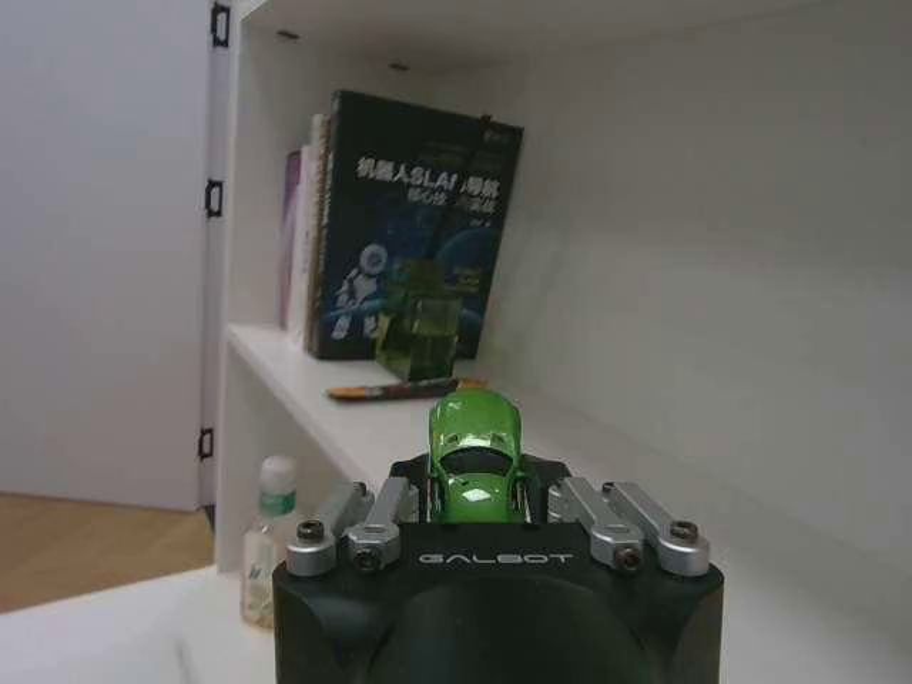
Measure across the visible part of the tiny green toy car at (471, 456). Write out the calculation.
Actual size ≈ 3.5 cm
Edge pixels: (429, 456), (522, 456)
Size in the image = 522 - 429 = 93 px
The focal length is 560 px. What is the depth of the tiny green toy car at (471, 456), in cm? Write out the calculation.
Depth = focal length * actual size / size in the image = 560 * 3.5 / 93 = 21.1 cm
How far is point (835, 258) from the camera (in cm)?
34.6
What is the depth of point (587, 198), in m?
0.509
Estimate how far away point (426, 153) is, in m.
0.546
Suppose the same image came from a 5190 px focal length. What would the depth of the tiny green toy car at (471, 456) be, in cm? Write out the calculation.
Depth = focal length * actual size / size in the image = 5190 * 3.5 / 93 = 195.3 cm
